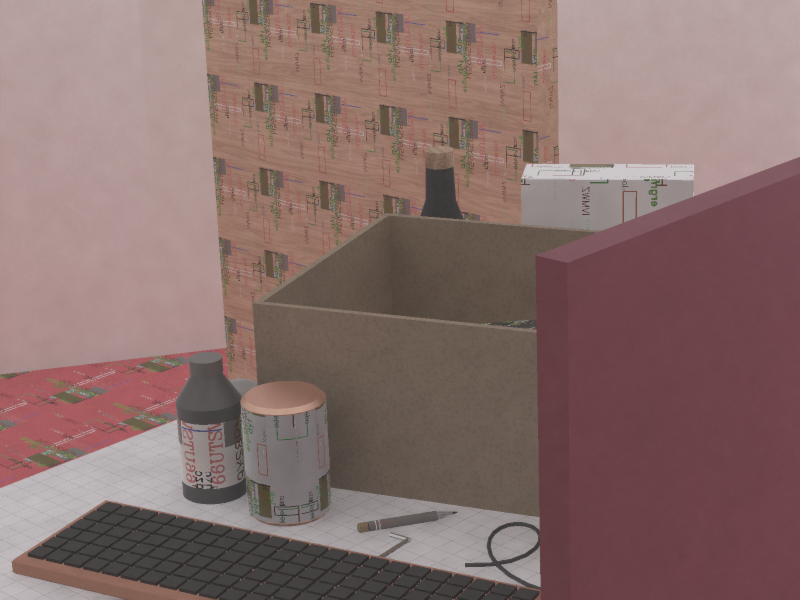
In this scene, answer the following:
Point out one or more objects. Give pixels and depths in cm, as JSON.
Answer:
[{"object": "can", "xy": [286, 453], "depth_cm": 160.9}, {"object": "keyboard", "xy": [230, 564], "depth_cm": 153.2}]

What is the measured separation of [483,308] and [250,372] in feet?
6.825

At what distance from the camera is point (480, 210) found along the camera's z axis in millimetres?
3376

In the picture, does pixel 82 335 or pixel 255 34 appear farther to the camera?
pixel 82 335

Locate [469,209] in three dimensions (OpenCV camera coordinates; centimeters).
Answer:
(12.5, -16.3, 339.4)

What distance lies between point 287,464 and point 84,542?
183 millimetres

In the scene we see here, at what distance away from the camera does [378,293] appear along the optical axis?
1.927m

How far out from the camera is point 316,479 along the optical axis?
1628mm

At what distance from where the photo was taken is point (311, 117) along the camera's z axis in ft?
11.889

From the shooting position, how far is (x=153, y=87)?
4160 millimetres

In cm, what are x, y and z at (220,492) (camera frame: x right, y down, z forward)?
(-16.0, 17.2, 168.2)

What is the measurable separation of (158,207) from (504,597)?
113.72 inches

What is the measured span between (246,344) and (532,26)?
1090 mm

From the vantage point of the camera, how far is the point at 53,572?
1544 mm

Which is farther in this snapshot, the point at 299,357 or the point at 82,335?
the point at 82,335

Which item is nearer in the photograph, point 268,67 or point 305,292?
point 305,292

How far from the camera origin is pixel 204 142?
4226 mm

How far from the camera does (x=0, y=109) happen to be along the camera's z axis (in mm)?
4094
